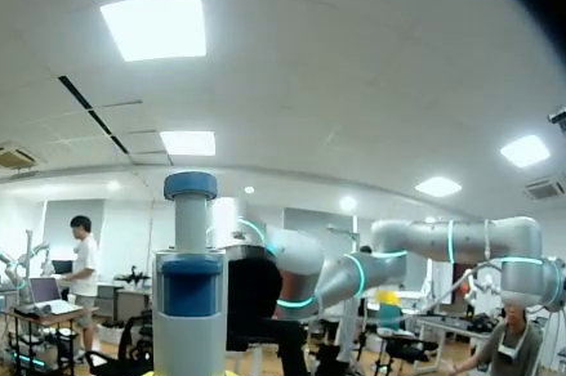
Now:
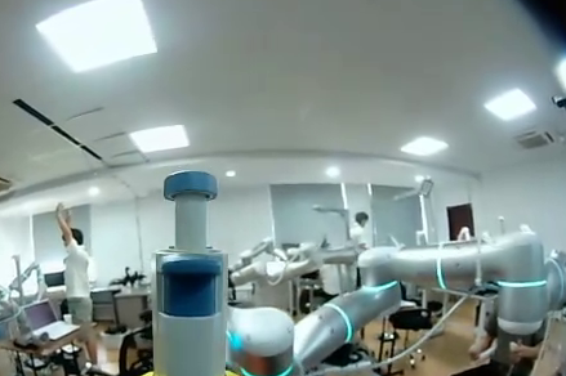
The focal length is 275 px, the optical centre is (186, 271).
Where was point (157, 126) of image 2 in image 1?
[189, 130]
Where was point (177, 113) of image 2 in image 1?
[210, 120]
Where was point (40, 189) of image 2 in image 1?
[62, 175]
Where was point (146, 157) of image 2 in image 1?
[171, 160]
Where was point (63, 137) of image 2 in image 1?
[97, 123]
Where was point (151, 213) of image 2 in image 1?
[165, 217]
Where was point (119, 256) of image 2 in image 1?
[127, 255]
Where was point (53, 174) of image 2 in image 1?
[78, 161]
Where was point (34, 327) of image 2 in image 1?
[36, 300]
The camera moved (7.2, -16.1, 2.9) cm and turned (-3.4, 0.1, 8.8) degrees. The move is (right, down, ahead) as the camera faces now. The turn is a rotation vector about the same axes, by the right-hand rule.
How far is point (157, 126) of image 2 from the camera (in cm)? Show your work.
Same point in image 1: (189, 130)
Lens distortion: too large to triangulate
Depth ≈ 258.0 cm
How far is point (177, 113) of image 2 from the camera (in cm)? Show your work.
Same point in image 1: (210, 120)
Lens distortion: too large to triangulate
Depth ≈ 233.2 cm
